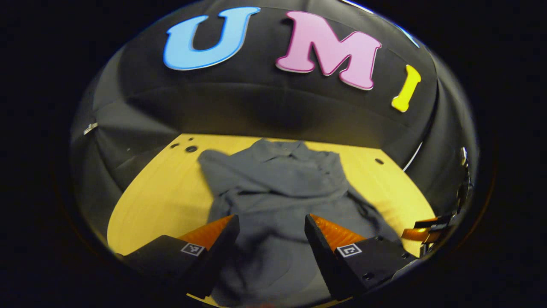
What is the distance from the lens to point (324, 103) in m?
0.419

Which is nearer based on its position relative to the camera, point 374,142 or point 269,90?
point 269,90

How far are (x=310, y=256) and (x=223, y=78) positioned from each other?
558 mm

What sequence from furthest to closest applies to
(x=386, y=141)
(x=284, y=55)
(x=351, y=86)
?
(x=386, y=141)
(x=351, y=86)
(x=284, y=55)

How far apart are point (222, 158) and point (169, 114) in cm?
42.2

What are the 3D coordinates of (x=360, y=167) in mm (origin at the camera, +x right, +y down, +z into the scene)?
(321, 44, 430)

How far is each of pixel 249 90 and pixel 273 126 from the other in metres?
0.177

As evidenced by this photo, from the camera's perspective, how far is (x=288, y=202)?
0.879 feet

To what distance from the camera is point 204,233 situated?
0.088 meters

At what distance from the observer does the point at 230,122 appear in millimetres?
503

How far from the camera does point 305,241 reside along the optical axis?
0.195 metres

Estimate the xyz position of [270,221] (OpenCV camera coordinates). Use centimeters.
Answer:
(-0.5, 13.7, 23.1)

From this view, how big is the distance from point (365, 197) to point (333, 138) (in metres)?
0.321

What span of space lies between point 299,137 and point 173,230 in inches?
21.23

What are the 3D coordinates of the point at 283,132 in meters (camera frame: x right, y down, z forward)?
(0.042, -0.109, 0.526)

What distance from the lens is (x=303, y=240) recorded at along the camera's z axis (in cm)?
19.7

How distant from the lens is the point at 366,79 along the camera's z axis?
1.050 ft

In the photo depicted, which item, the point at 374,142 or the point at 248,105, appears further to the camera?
the point at 374,142

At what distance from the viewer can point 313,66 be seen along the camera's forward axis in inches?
12.44

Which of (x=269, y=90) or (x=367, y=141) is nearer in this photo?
(x=269, y=90)

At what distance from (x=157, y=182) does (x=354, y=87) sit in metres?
0.714

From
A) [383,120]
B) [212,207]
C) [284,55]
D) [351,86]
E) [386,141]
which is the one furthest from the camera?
[386,141]

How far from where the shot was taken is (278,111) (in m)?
0.454
